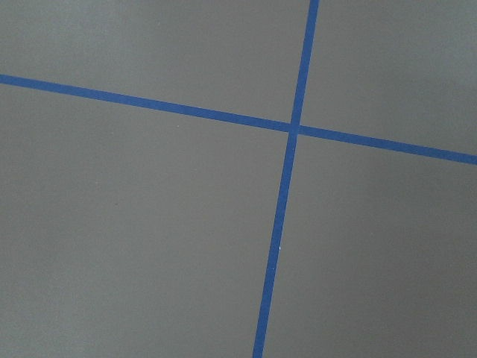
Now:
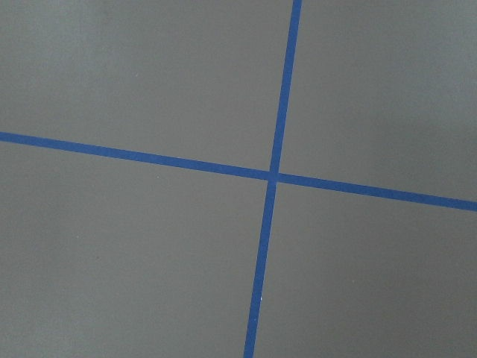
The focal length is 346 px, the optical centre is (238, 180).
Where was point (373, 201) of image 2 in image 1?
[394, 156]
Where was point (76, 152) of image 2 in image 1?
[96, 99]
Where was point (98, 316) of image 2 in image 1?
[116, 263]
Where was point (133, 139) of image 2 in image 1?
[154, 88]
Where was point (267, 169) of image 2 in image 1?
[288, 121]
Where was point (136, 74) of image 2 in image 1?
[158, 23]
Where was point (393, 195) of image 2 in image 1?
[413, 150]
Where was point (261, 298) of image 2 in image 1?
[279, 248]
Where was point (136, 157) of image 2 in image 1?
[156, 106]
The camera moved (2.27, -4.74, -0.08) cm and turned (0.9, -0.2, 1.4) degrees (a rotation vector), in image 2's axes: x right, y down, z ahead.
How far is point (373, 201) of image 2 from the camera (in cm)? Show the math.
Match in image 1: (394, 156)
Lens distortion: small
Without the rotation = (394, 156) rotated by (-0.9, 0.2, -1.4) degrees = (395, 158)
Shift in y = 158 - 201 = -43 px
Pixels from centre = 158 - 180 = -22 px
Depth = (focal length * move down - pixels from centre * move ahead) / shift = (346 * (-4.74) - (-22) * (-0.08)) / (-43) = (-1640.04 - 1.76) / (-43) = -1641.8 / (-43) = 38.2 cm
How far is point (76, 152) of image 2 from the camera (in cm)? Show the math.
Match in image 1: (96, 99)
Lens distortion: small
Without the rotation = (96, 99) rotated by (-0.9, 0.2, -1.4) degrees = (96, 108)
Shift in y = 108 - 152 = -44 px
Pixels from centre = 108 - 180 = -72 px
Depth = (focal length * move down - pixels from centre * move ahead) / shift = (346 * (-4.74) - (-72) * (-0.08)) / (-44) = (-1640.04 - 5.76) / (-44) = -1645.8 / (-44) = 37.4 cm
